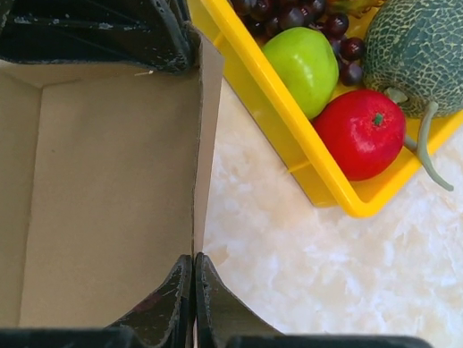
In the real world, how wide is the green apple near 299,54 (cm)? 4.6 cm
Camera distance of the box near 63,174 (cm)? 18.9 cm
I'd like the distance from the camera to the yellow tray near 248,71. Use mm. 277 mm
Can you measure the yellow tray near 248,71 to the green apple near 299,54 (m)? 0.040 m
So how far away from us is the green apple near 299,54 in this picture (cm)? 26.6 cm
